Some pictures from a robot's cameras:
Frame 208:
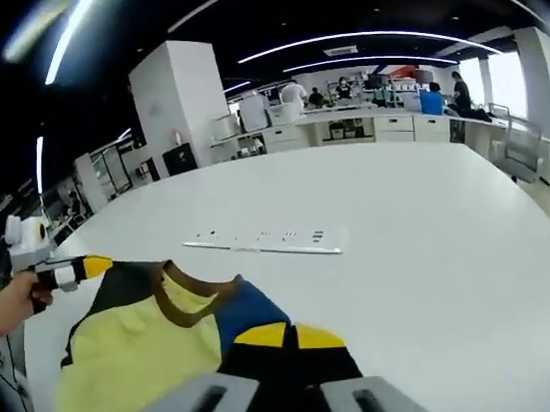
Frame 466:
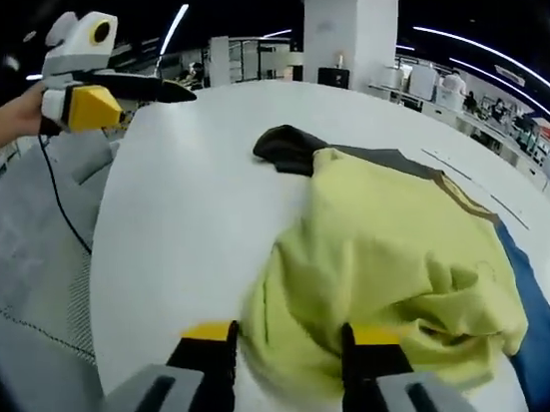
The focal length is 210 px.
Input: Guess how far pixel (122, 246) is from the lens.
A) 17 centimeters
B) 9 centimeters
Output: A
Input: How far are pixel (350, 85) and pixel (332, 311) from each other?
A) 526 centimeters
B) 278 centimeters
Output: B
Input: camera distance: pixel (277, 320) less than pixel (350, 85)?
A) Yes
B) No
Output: A
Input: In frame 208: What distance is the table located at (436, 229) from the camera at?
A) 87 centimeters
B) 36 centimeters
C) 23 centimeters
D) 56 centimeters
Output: C
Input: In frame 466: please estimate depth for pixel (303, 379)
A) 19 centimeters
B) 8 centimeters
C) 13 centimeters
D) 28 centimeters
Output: B
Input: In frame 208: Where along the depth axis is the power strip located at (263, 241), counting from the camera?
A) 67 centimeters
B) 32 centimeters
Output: B
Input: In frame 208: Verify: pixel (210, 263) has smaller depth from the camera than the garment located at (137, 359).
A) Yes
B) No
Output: B
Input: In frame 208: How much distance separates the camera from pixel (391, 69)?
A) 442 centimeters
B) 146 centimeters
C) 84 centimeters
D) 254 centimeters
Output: A
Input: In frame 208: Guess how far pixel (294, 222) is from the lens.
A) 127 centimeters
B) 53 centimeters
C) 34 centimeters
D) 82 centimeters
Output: C
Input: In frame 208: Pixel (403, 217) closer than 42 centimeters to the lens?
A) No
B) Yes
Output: B
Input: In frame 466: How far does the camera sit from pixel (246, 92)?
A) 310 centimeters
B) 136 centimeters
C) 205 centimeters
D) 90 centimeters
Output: D
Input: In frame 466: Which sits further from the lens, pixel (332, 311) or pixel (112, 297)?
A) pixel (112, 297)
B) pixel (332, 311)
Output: A
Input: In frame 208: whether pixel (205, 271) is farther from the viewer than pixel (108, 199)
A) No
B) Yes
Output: A
